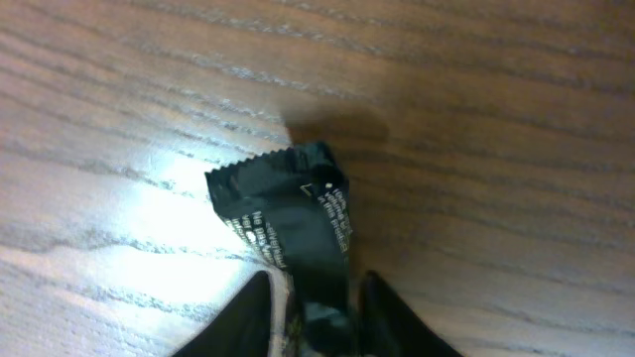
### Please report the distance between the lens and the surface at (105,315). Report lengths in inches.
4.8 inches, roughly.

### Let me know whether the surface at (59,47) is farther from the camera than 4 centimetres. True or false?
true

